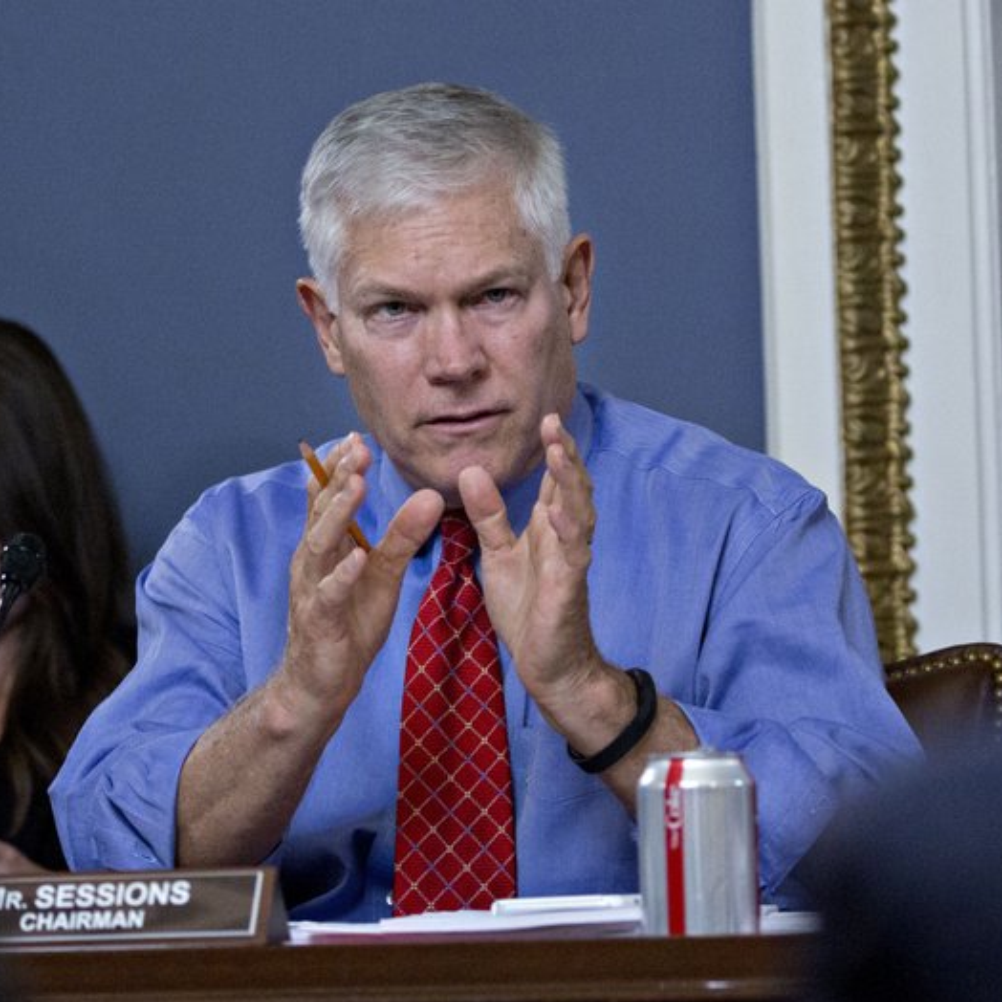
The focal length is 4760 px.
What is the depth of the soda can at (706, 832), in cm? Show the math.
Endpoints: (694, 750), (701, 937)
Actual size ≈ 12.1 cm
Size in the image = √((701 - 694)² + (937 - 750)²) = 187 px
Depth = focal length × actual size / size in the image = 4760 × 12.1 / 187 = 308.0 cm
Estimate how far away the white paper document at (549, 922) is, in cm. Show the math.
Endpoints: (286, 925), (809, 915)
Actual size ≈ 36.7 cm
Size in the image = √((809 - 286)² + (925 - 915)²) = 523 px
Depth = focal length × actual size / size in the image = 4760 × 36.7 / 523 = 334.0 cm
